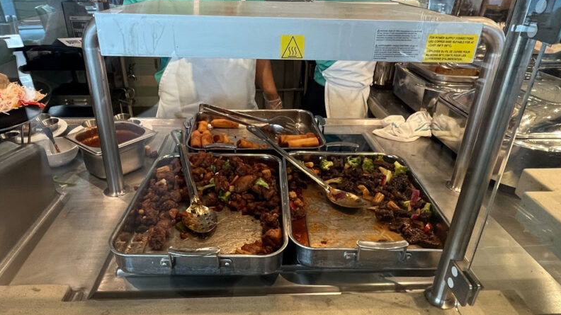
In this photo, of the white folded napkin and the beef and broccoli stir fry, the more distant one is the white folded napkin.
